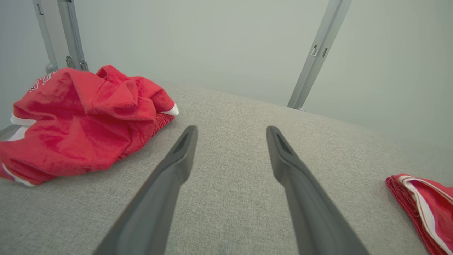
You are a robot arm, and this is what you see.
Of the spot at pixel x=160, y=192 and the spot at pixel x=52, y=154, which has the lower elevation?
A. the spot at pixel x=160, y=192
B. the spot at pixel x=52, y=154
B
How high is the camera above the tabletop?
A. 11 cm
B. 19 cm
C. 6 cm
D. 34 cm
B
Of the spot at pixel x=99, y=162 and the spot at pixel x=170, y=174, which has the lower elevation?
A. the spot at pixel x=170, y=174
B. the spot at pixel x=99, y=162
B
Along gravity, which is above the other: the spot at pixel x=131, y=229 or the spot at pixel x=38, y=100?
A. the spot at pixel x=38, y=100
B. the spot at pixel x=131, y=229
B
